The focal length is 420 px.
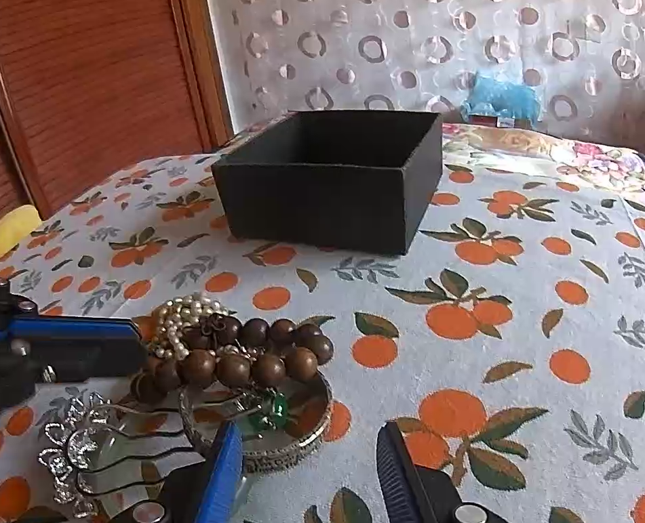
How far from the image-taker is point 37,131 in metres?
0.803

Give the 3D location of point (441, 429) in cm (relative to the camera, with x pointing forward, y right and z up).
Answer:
(15.0, 4.7, -6.5)

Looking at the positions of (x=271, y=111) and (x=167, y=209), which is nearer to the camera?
(x=167, y=209)

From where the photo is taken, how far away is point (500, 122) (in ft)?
5.561

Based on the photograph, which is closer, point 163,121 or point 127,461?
point 127,461

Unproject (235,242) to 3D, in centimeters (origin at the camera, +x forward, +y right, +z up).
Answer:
(28.9, -6.0, 1.4)

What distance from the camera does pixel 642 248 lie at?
0.232 metres

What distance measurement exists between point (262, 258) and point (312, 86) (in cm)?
210.0

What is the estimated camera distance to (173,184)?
1.365ft

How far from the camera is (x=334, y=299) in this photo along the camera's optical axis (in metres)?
0.224

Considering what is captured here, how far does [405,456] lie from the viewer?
8.9 cm

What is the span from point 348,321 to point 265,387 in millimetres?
63

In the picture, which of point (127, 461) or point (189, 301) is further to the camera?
point (189, 301)

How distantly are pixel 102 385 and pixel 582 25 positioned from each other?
217.0cm

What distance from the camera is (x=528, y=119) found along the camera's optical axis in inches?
66.58

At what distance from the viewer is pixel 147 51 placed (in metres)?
1.096

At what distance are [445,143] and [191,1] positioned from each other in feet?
3.253

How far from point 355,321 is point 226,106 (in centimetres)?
241.8

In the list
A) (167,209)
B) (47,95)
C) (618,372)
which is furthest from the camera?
(47,95)

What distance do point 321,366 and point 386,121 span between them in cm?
21.9

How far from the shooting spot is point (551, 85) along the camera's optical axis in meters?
1.672

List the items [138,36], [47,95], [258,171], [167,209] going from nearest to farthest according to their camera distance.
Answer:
[258,171] < [167,209] < [47,95] < [138,36]

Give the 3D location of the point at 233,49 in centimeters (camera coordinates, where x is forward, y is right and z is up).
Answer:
(213.5, -48.4, 123.3)
